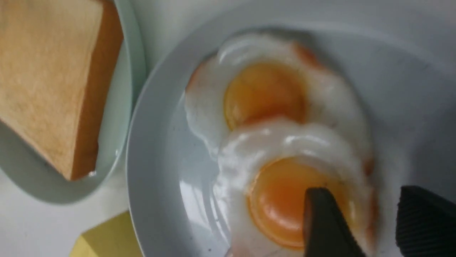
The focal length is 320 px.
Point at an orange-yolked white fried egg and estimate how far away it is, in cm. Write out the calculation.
Location: (282, 157)
Opposite edges: (214, 187), (372, 187)
Apparent span = 372 - 214 = 158 px
Actual span ≈ 6.9 cm
Distance = focal length · actual span / apparent span = 320 · 6.9 / 158 = 14.0 cm
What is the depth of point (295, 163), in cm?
13.1
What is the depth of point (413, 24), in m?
0.111
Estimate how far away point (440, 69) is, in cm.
11.5
